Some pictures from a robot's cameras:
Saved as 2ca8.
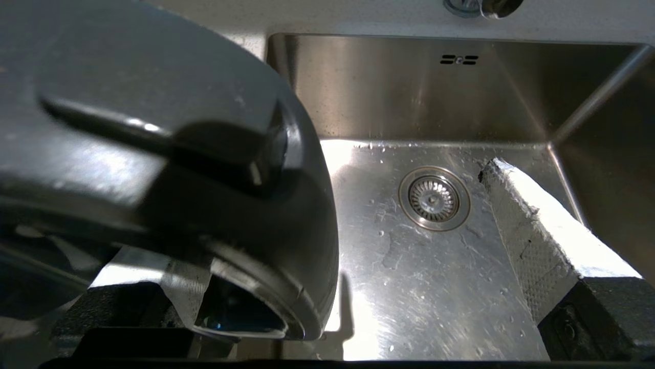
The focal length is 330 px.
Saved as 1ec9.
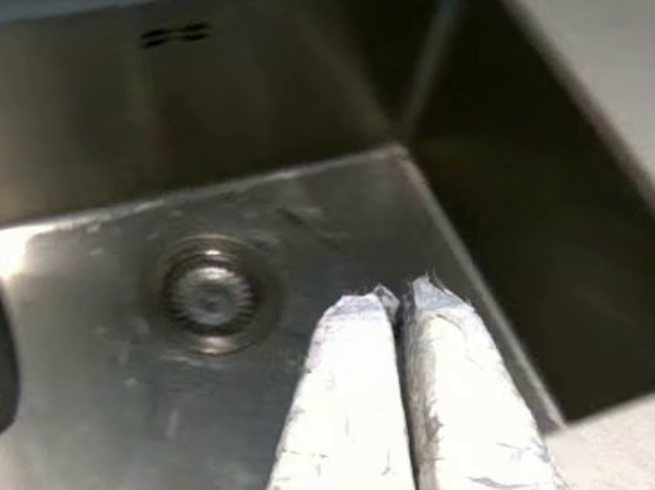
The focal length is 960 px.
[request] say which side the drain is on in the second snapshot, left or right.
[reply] left
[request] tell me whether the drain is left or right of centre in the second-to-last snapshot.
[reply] right
